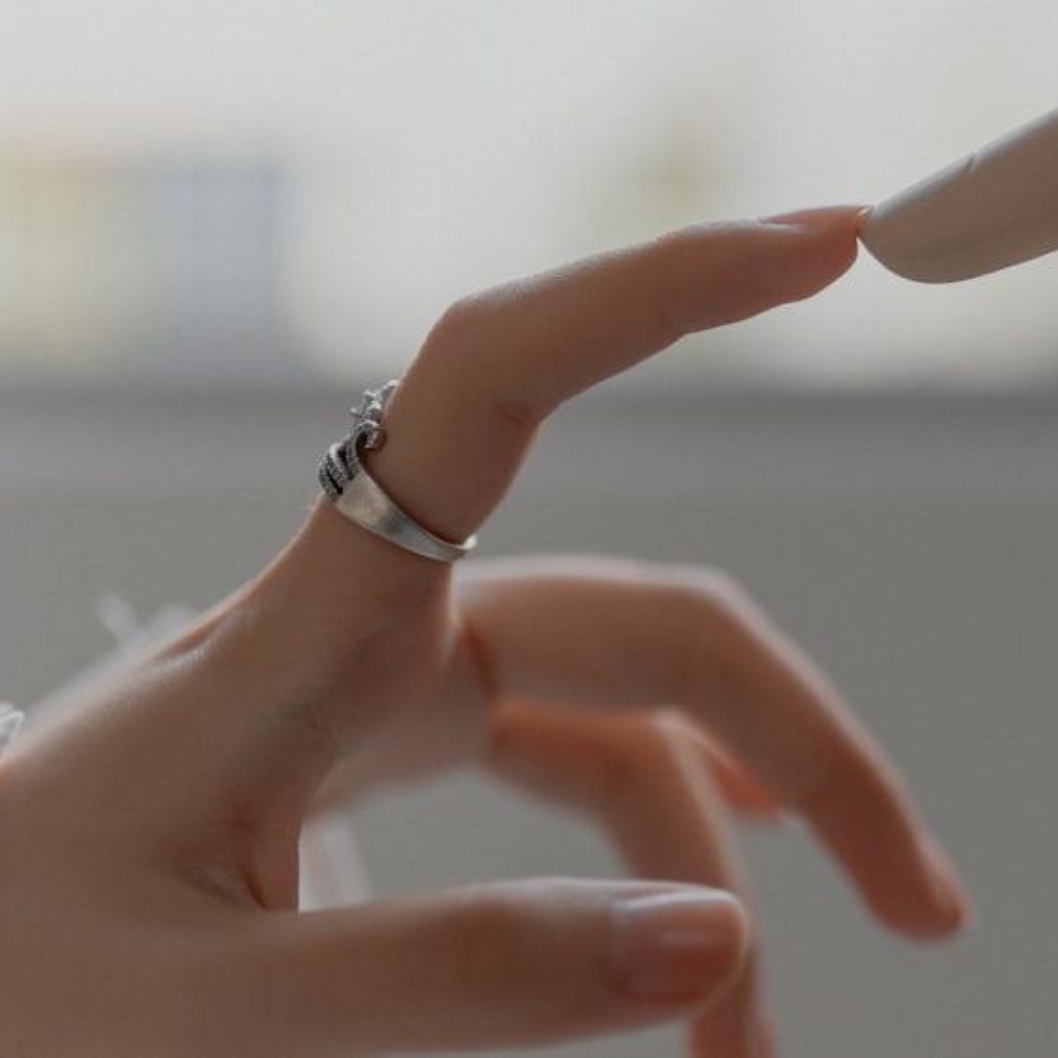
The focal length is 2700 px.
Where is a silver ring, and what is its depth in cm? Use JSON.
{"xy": [368, 490], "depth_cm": 33.8}
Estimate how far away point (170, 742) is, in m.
0.334
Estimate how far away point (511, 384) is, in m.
0.334
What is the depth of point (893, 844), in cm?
44.9
